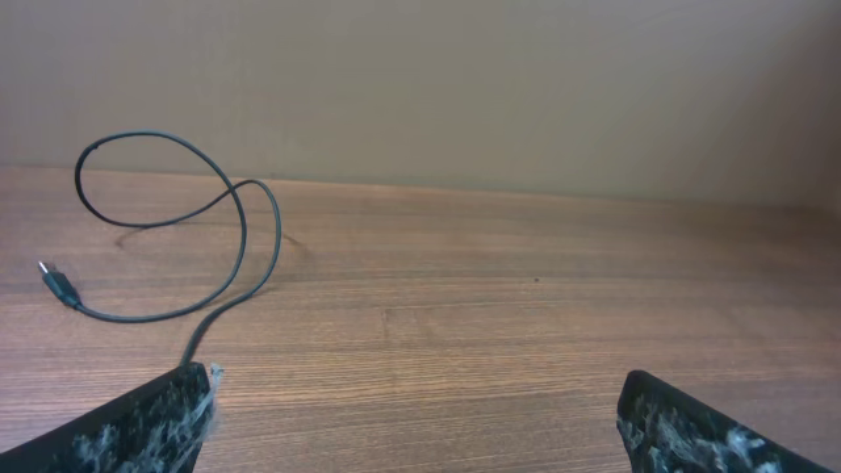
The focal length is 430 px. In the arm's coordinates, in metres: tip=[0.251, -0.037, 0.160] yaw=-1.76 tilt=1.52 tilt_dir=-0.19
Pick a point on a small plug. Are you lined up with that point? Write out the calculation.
Small plug: at (57, 281)
Spot straight below the gripper: below the image
Gap right in the image: about -0.270 m
Gap up in the image: about 0.205 m
Image right, in the arm's axes = (cos(yaw), sin(yaw)) = (cos(-1.76), sin(-1.76)) = (-0.188, -0.982)
Image up, in the arm's axes = (-sin(yaw), cos(yaw)) = (0.982, -0.188)
Move = gap right * image right + gap up * image up = -0.270 * (-0.188, -0.982) + 0.205 * (0.982, -0.188) = (0.252, 0.227) m
Target = tip + move = (0.251, -0.037) + (0.252, 0.227) = (0.503, 0.190) m
Length of the move = sqrt(0.252^2 + 0.227^2) = 0.339 m
Lined up (within 0.02 m)? 0.339 >= 0.02, so no
